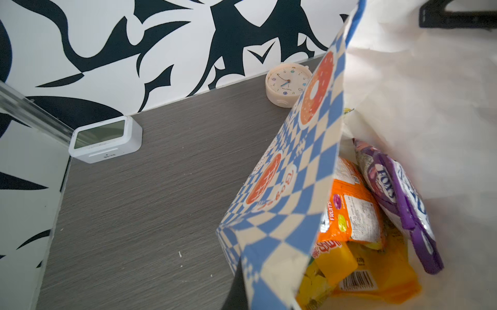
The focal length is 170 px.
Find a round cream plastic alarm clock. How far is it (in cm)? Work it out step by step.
Pixel: (287, 79)
Edge pixels: (271, 102), (297, 63)
Size in the image = sqrt((297 - 271)**2 + (102 - 63)**2) = 47 px
Physical size ~ 13.3 cm
Depth = focal length * physical size / size in the image = 170 * 13.3 / 47 = 48.1 cm
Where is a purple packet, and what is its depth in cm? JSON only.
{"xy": [397, 197], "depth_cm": 18.4}
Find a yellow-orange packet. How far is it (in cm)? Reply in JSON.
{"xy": [354, 213], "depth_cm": 20.7}
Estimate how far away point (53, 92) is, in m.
0.42
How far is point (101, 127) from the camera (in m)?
0.41
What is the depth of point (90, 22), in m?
0.35
